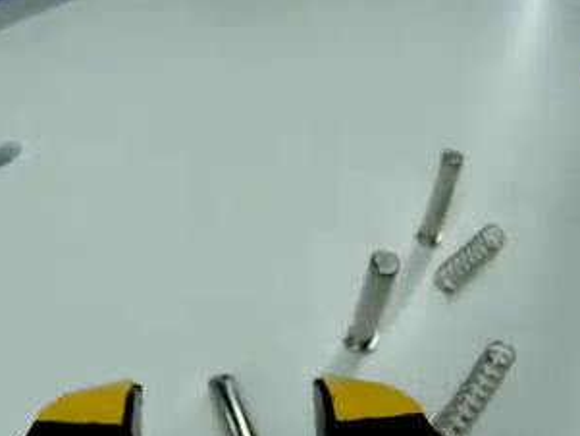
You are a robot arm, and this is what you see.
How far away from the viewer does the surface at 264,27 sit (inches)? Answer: The camera is 19.3 inches from the surface at 264,27.
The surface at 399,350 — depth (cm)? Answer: It's 18.1 centimetres away.
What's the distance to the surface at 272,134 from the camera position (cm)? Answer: The camera is 30.6 centimetres from the surface at 272,134.
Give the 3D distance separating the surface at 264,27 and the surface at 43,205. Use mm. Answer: Roughly 370 millimetres in a straight line.
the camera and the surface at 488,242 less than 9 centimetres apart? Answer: no
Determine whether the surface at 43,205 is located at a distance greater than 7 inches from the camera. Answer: yes
